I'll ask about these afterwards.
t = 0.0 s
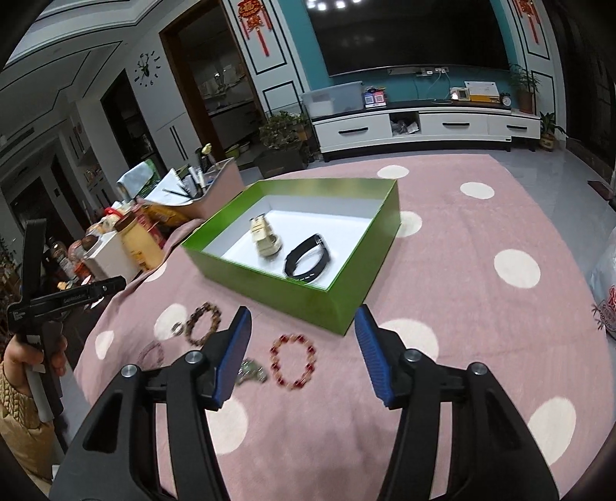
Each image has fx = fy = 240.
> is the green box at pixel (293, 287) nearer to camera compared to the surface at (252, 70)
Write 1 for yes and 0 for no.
1
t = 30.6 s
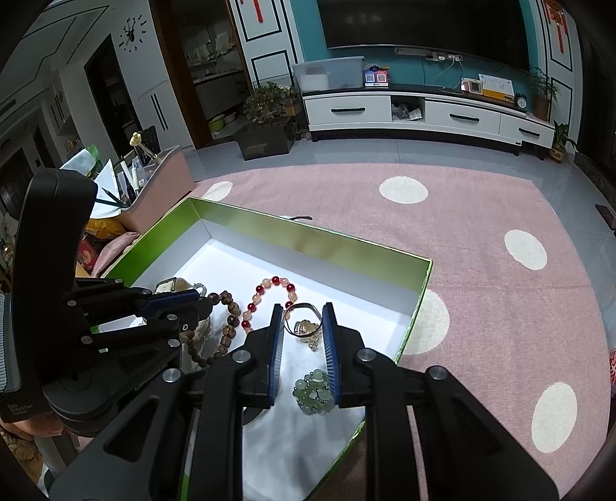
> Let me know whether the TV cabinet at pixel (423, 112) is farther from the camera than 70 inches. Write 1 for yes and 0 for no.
0
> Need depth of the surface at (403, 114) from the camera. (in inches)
53.2 inches
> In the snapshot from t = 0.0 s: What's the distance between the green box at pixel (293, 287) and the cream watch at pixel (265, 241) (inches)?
5.4 inches
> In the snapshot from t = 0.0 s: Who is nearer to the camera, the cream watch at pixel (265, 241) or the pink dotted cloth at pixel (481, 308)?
the pink dotted cloth
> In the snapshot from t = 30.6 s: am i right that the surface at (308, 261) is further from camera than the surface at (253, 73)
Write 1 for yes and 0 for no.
0
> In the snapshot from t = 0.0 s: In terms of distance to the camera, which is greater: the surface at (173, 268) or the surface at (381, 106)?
the surface at (381, 106)
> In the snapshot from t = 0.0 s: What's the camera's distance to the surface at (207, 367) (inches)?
2.8 inches
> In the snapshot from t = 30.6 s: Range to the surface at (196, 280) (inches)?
10.3 inches
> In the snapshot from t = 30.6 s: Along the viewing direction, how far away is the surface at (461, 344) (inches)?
6.1 inches
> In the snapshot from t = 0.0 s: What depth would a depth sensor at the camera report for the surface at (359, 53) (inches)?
55.0 inches
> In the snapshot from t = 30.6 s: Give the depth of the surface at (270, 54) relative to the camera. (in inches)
56.1 inches
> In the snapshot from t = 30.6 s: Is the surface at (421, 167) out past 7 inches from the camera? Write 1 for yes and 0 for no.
1
